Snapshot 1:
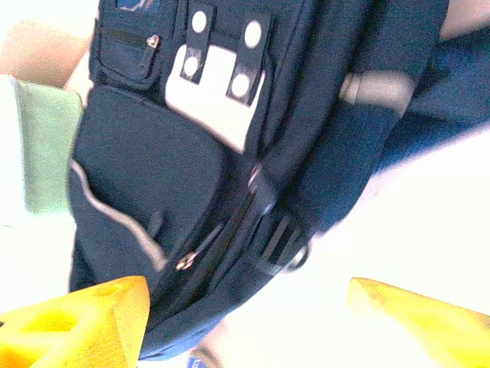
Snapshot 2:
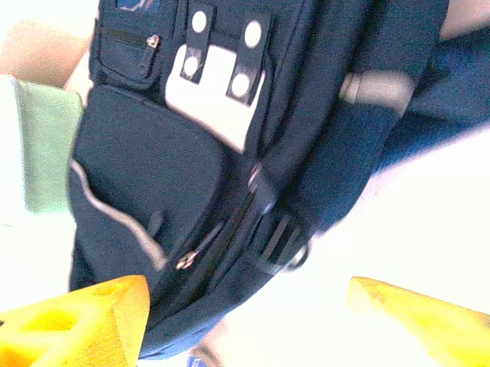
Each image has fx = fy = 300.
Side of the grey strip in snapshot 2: right.
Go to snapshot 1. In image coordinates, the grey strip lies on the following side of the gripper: right.
